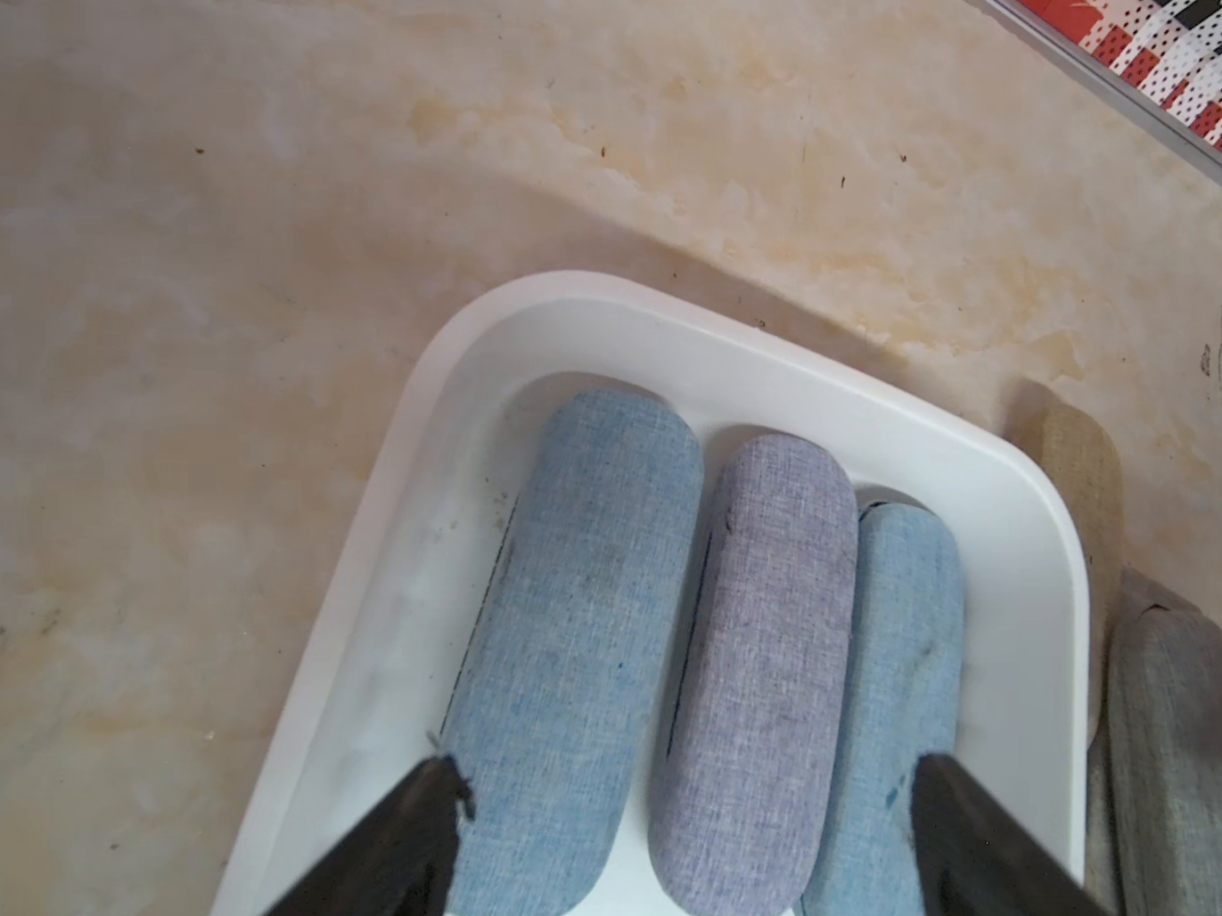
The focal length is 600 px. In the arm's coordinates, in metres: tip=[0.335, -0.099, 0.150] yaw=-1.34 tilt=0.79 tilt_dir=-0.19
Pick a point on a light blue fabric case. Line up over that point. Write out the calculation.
Light blue fabric case: pixel (551, 709)
Where the gripper would land: (558, 701)
Error right in the image ≈ -0.001 m
Error up in the image ≈ -0.002 m
Image right, in the arm's axes = (cos(yaw), sin(yaw)) = (cos(-1.34), sin(-1.34)) = (0.229, -0.973)
Image up, in the arm's axes = (-sin(yaw), cos(yaw)) = (0.973, 0.229)
Move = error right × image right + error up × image up = -0.001 × (0.229, -0.973) + (-0.002) × (0.973, 0.229) = (-0.002, 0.001) m
Target = tip + move = (0.335, -0.099) + (-0.002, 0.001) = (0.333, -0.098) m
Distance to move = √((-0.002)² + 0.001²) = 0.002 m
Already lined up (within 0.02 m)? 0.002 < 0.02, so yes
